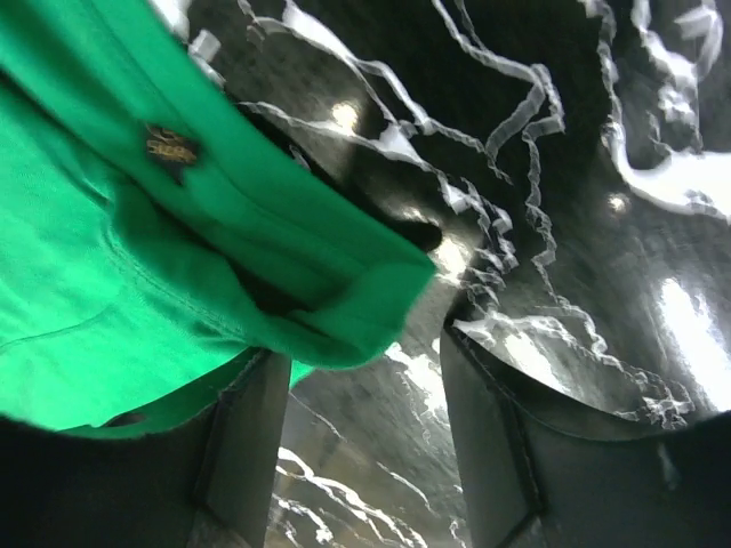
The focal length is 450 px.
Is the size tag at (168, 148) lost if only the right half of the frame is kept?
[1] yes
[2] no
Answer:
[1]
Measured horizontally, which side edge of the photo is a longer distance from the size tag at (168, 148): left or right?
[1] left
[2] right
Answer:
[2]
